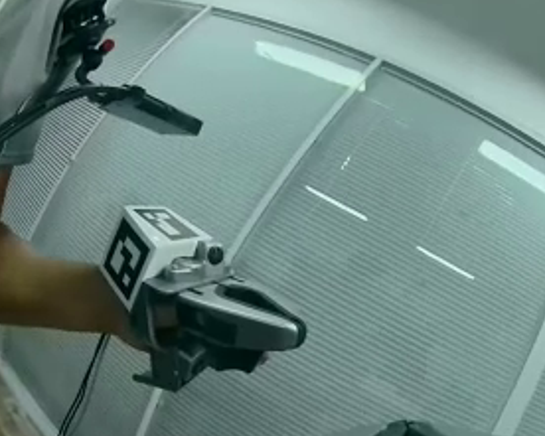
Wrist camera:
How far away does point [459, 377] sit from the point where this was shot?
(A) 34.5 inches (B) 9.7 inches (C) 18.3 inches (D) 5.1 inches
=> A
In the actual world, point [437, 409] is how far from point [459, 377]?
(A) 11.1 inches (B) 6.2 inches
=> B
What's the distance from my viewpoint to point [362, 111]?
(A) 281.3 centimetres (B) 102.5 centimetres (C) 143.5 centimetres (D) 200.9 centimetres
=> C
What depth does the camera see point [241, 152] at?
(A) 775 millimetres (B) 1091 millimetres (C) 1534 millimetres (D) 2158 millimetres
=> C
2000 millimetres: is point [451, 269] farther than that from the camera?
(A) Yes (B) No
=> B
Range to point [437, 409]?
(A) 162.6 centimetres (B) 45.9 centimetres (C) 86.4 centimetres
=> C
